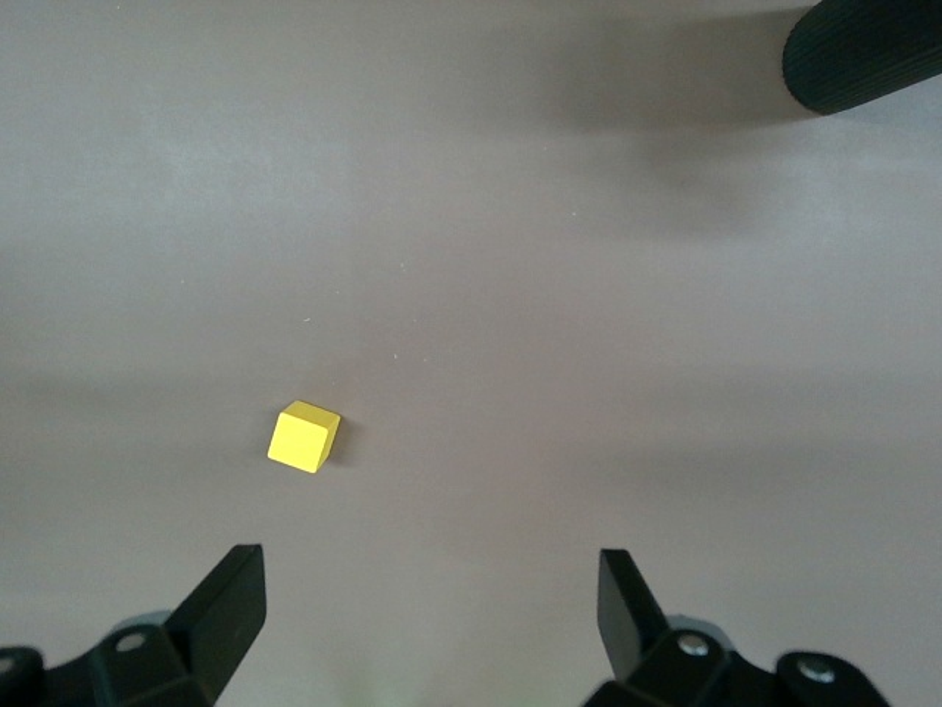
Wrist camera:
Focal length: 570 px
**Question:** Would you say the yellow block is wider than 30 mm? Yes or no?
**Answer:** Yes

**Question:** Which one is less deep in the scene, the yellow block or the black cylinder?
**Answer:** The black cylinder

